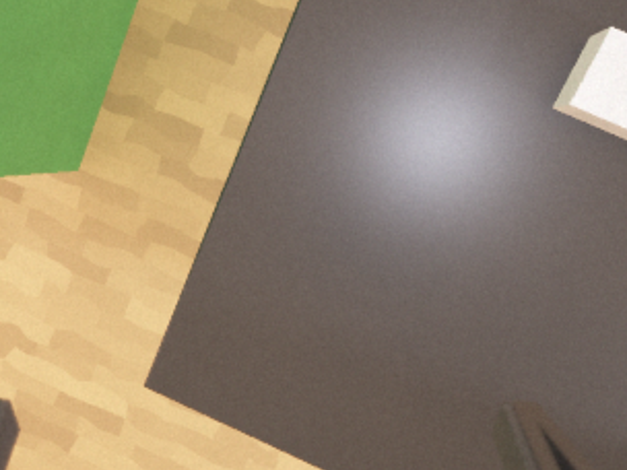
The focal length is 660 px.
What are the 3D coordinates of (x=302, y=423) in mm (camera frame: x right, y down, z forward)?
(-7, 113, 389)

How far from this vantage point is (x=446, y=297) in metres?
0.375

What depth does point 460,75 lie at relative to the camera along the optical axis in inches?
14.15

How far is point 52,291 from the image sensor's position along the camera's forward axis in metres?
1.020

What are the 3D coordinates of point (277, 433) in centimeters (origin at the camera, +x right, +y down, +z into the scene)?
(-2.2, 12.0, 39.1)

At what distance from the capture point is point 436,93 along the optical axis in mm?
361

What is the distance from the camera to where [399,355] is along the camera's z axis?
38.1cm

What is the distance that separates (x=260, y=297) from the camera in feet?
1.250

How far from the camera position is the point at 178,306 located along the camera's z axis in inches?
15.15

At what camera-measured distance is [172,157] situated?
981mm

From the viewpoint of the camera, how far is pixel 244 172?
372 millimetres

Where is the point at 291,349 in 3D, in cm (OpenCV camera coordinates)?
(-1.3, 6.7, 38.4)
